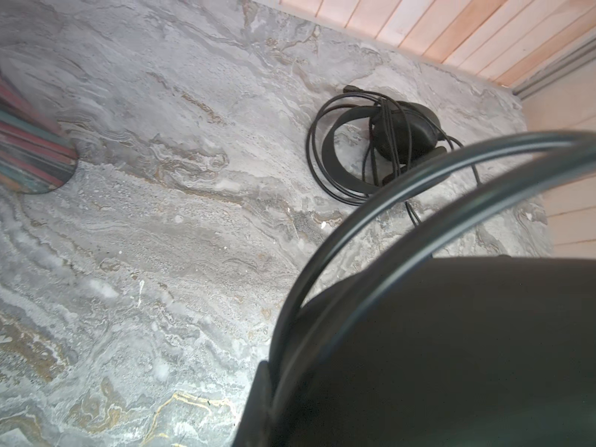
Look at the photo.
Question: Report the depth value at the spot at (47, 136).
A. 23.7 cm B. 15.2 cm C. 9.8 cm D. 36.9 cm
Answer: A

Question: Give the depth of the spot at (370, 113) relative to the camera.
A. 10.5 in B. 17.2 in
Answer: B

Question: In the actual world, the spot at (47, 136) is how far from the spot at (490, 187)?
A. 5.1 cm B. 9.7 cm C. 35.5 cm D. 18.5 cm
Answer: C

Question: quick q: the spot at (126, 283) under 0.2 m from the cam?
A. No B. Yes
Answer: A

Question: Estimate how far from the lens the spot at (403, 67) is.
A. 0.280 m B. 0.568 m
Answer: B

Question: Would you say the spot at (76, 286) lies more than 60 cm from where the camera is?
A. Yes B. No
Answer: B

